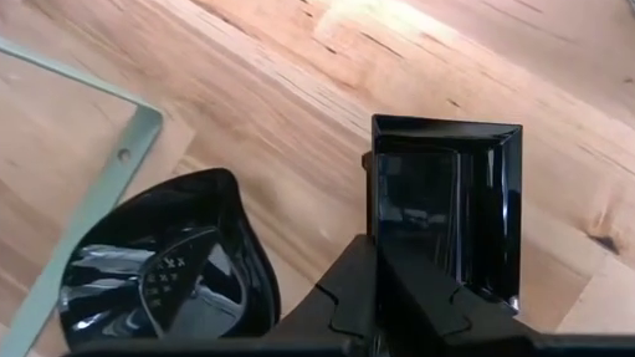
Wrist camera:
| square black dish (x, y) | (465,199) |
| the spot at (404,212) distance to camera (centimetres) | 11.4 |
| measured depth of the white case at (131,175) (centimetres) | Not found |
